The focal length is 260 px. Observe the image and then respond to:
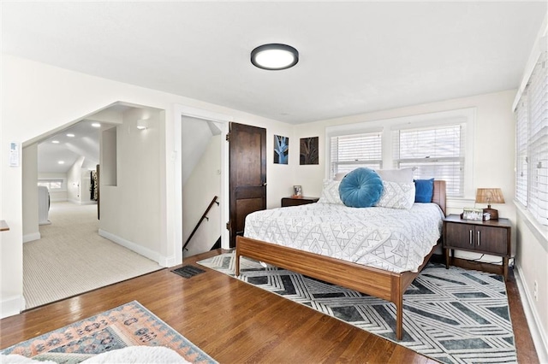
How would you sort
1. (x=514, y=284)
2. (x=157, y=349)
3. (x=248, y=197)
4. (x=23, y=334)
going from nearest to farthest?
1. (x=157, y=349)
2. (x=23, y=334)
3. (x=514, y=284)
4. (x=248, y=197)

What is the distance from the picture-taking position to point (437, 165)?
3.88 metres

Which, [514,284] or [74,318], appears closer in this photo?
[74,318]

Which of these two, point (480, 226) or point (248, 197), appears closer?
point (480, 226)

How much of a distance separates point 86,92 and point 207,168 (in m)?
2.25

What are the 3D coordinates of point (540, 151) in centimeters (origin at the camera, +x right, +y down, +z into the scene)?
(200, -23, 195)

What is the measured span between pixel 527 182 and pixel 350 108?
7.89 ft

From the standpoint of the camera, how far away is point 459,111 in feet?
11.9

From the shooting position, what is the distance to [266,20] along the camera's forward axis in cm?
181

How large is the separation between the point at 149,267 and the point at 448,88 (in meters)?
4.43

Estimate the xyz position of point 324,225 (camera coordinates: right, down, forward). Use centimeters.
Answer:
(47, 40, 243)

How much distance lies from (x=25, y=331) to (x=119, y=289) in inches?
31.2

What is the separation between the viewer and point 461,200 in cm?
367

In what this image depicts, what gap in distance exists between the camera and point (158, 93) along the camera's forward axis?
335cm

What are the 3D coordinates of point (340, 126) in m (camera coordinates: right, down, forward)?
(1.23, -1.04, 4.83)

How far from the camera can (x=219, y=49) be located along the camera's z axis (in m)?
2.22

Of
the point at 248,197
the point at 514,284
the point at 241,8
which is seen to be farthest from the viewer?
the point at 248,197

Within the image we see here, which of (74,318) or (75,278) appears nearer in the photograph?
(74,318)

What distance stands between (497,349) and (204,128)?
4.42 metres

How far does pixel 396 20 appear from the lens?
1.81 meters

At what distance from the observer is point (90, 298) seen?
2.56 m

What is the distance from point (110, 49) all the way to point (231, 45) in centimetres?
105

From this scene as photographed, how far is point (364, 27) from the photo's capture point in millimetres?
1898
